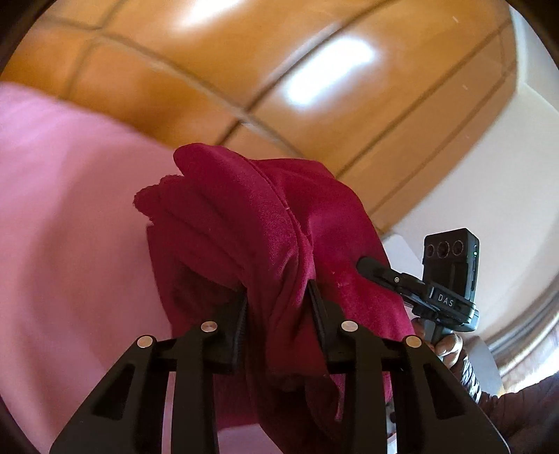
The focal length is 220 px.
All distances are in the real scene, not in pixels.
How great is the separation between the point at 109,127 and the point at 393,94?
0.72 metres

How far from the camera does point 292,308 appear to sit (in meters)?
0.10

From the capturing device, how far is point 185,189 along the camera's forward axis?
0.440ft

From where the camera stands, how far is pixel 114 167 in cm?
21.2

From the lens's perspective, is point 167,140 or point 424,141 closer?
point 167,140

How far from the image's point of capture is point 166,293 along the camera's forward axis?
0.526 ft

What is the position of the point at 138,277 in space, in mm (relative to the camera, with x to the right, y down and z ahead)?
(-121, 37, 155)

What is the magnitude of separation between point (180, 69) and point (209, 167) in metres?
0.37

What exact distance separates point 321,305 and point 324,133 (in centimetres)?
55.8

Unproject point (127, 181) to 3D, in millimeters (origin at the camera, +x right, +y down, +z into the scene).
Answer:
(-191, -66, 217)

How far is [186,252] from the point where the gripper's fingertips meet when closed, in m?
0.07

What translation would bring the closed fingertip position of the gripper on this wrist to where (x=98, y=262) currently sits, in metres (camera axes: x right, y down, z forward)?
(-0.149, -0.011, 0.001)

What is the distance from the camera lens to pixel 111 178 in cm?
19.8

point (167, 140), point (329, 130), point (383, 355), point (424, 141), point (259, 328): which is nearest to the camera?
point (383, 355)

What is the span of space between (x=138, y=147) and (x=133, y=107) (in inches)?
5.61

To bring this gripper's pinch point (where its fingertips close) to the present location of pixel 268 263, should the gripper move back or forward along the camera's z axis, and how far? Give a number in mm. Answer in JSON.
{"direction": "back", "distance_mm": 26}

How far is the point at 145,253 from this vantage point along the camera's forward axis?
17.7cm

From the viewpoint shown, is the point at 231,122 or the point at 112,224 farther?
the point at 231,122

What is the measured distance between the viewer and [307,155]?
1.916 ft

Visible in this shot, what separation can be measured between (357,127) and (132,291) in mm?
652

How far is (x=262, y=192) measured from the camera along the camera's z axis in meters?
0.12

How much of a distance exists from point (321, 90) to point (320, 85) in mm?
14

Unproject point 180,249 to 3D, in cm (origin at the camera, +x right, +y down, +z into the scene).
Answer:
(-6.7, 1.0, 13.6)

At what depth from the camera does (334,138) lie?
0.56m

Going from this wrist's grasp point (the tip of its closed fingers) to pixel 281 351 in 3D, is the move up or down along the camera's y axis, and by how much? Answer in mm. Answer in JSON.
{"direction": "down", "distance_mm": 21}

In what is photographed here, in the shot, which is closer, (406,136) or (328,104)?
(328,104)

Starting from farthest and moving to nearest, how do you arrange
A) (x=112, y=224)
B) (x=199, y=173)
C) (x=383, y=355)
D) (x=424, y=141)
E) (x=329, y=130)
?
(x=424, y=141)
(x=329, y=130)
(x=112, y=224)
(x=199, y=173)
(x=383, y=355)
